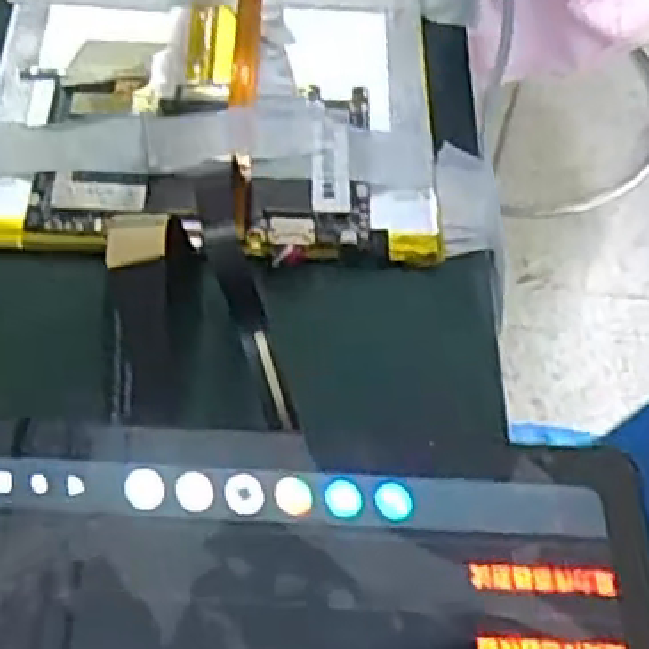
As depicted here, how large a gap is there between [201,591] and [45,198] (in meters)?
0.12

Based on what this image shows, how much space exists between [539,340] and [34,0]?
2.929 feet

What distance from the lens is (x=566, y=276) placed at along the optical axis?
1175mm

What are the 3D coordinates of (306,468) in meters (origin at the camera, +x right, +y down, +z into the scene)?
(-0.004, 0.030, 0.225)

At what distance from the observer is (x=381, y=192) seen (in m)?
0.29

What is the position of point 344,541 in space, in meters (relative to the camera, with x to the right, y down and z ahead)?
(0.004, 0.043, 0.217)

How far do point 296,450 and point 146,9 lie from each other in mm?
166

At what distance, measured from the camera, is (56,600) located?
0.21 metres

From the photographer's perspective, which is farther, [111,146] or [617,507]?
[111,146]

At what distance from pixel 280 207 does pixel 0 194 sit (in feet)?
0.25

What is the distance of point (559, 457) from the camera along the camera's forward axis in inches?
9.09

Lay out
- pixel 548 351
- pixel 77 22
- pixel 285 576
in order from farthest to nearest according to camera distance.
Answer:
1. pixel 548 351
2. pixel 77 22
3. pixel 285 576

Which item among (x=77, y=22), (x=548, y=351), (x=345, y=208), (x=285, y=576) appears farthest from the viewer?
(x=548, y=351)

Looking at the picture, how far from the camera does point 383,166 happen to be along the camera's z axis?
0.969 feet

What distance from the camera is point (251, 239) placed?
28.1 cm

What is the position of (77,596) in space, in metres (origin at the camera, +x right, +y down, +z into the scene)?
(-0.048, 0.052, 0.207)

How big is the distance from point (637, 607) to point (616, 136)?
3.856ft

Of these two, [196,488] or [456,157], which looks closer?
[196,488]

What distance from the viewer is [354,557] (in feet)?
0.71

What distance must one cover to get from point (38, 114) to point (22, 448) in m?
0.12

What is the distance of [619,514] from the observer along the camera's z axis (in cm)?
22.5

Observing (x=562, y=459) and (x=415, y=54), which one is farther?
(x=415, y=54)

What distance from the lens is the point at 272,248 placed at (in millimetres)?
280
